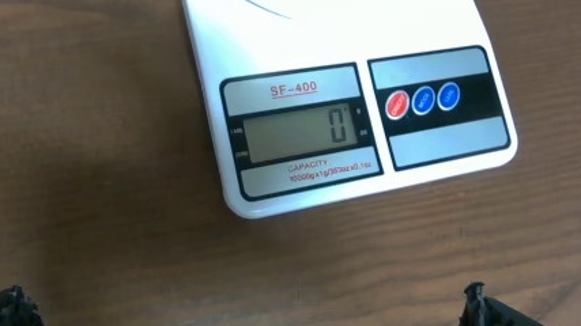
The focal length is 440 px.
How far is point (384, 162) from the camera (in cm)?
20.7
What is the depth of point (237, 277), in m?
0.195
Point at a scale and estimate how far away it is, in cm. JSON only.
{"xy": [355, 102], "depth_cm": 20.8}
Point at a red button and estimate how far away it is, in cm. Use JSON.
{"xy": [399, 99], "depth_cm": 21.3}
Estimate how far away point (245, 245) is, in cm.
19.9
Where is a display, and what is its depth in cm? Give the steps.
Location: (308, 131)
Opposite edges: (246, 142), (352, 122)
Size in pixels = √((352 − 246)² + (142 − 122)²) = 108 px
Real size ≈ 5.1 cm
Depth = focal length × real size / size in pixels = 440 × 5.1 / 108 = 20.8 cm
